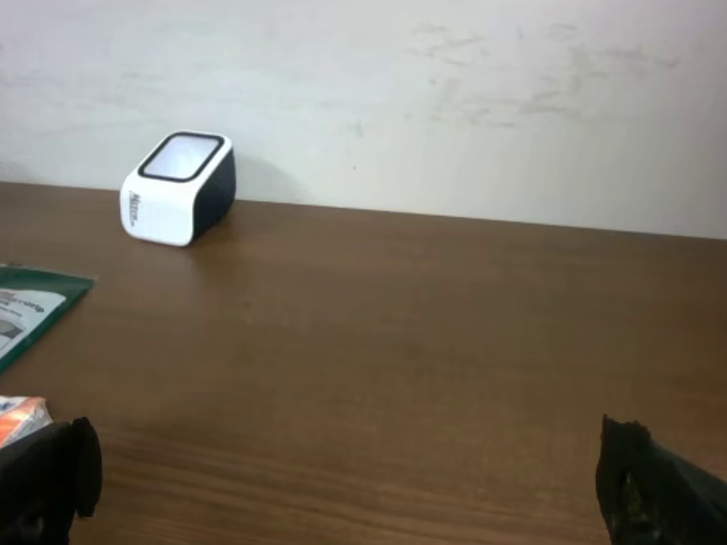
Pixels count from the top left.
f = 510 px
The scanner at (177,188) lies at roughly 0.507 m from the camera.
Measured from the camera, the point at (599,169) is 0.586 m away.
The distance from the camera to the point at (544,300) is 0.471 m.
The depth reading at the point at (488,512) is 0.276 m.
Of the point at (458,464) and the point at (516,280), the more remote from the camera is the point at (516,280).
